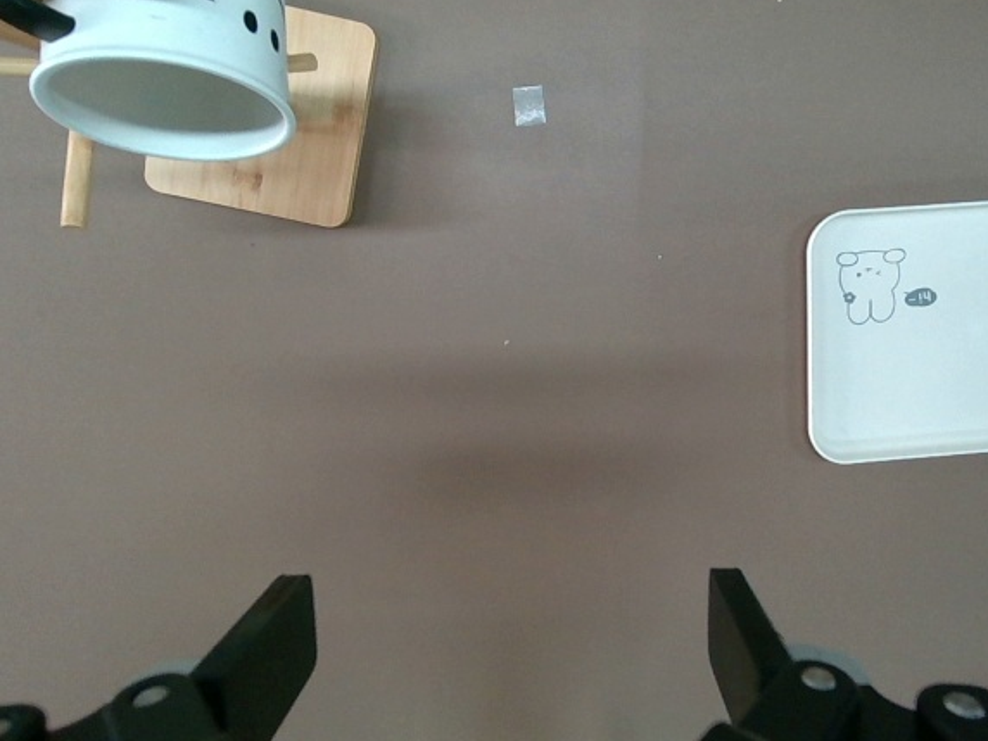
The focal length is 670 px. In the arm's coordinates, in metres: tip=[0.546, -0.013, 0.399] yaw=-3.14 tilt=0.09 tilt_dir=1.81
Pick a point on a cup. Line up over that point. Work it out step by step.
Cup: at (164, 25)
Going straight down, the gripper lands at: (535, 324)
Offset right in the image ~ -0.128 m
Offset up in the image ~ 0.161 m
Image right, in the arm's axes = (cos(yaw), sin(yaw)) = (cos(-3.14), sin(-3.14)) = (-1.000, -0.002)
Image up, in the arm's axes = (-sin(yaw), cos(yaw)) = (0.002, -1.000)
Move = offset right * image right + offset up * image up = -0.128 * (-1.000, -0.002) + 0.161 * (0.002, -1.000) = (0.128, -0.161) m
Target = tip + move = (0.546, -0.013) + (0.128, -0.161) = (0.674, -0.174) m
Length of the move = sqrt(0.128**2 + (-0.161)**2) = 0.206 m
Lined up before the move (within 0.02 m)? 0.206 >= 0.02, so no
